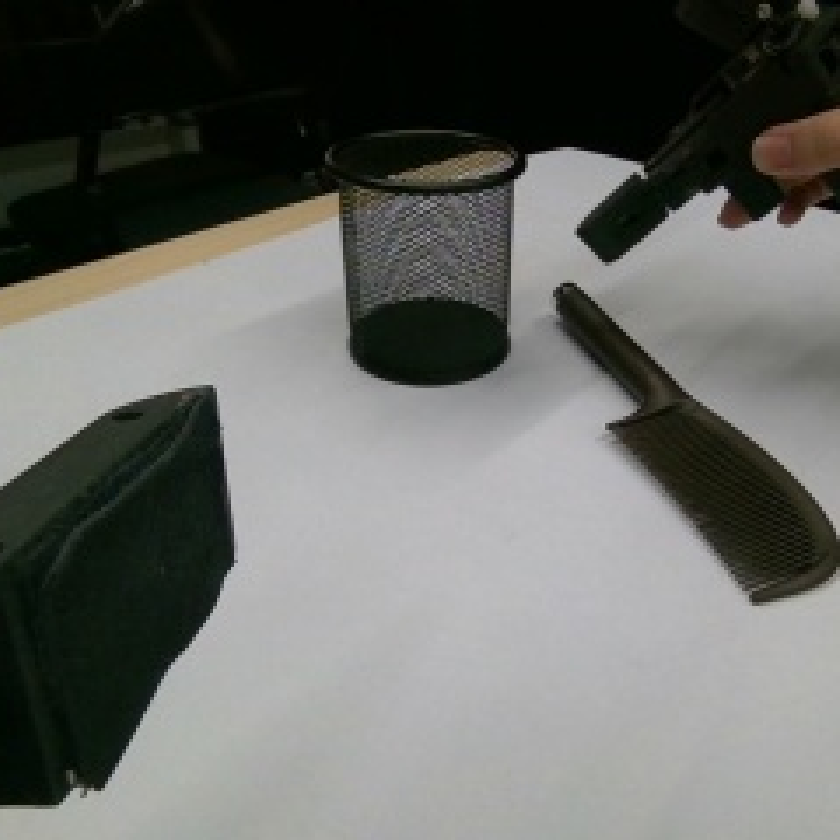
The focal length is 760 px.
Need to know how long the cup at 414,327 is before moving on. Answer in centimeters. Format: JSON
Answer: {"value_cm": 12.6}
